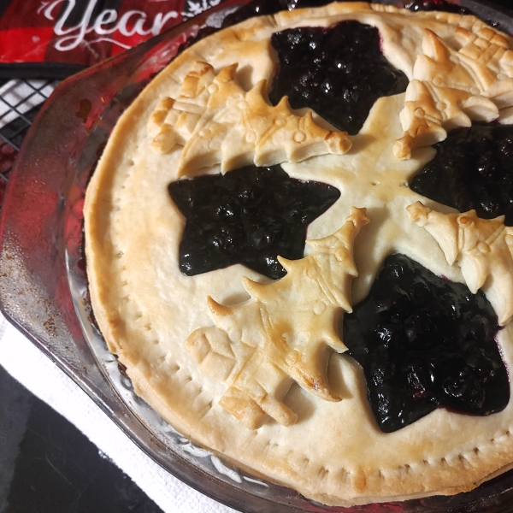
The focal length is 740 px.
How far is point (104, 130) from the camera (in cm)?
38.0
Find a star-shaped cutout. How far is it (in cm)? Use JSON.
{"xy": [247, 219], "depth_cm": 33.0}
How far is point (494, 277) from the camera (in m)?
0.306
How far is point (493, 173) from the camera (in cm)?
33.1
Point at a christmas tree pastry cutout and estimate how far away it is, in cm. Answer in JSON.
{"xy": [281, 331], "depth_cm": 30.3}
